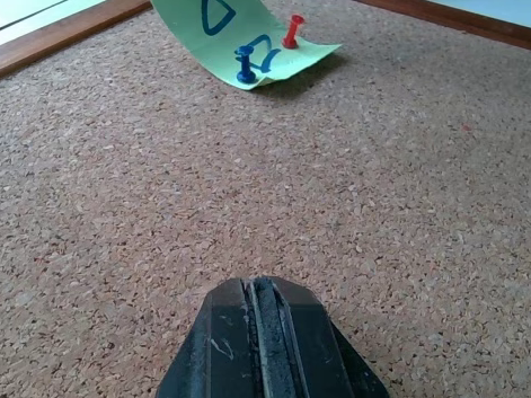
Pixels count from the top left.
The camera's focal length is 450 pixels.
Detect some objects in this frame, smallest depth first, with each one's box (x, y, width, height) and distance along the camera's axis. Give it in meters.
1. blue push pin: [236, 45, 21, 40]; 0.176 m
2. red push pin: [282, 15, 22, 33]; 0.192 m

